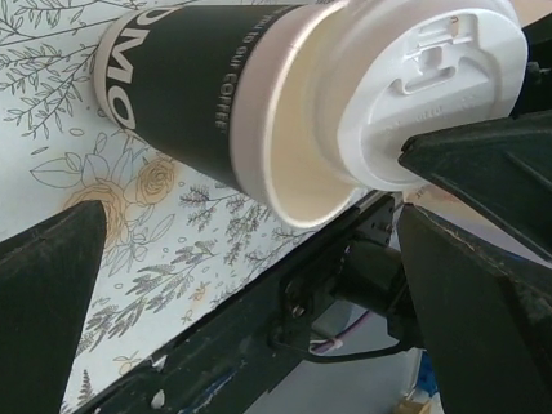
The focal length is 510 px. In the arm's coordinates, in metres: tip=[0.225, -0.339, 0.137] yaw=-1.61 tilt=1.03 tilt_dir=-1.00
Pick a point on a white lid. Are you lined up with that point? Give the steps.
White lid: pixel (428, 53)
Where the gripper would land if it went straight down: (32, 137)
Gap right in the image ≈ 0.060 m
Gap up in the image ≈ 0.042 m
Image right, in the arm's axes = (cos(yaw), sin(yaw)) = (cos(-1.61), sin(-1.61)) = (-0.039, -0.999)
Image up, in the arm's axes = (-sin(yaw), cos(yaw)) = (0.999, -0.039)
Move = gap right × image right + gap up × image up = 0.060 × (-0.039, -0.999) + 0.042 × (0.999, -0.039) = (0.040, -0.062) m
Target = tip + move = (0.225, -0.339) + (0.040, -0.062) = (0.265, -0.401) m
Distance to move = √(0.040² + (-0.062)²) = 0.074 m
Lined up (within 0.02 m)? 0.074 ≥ 0.02, so no
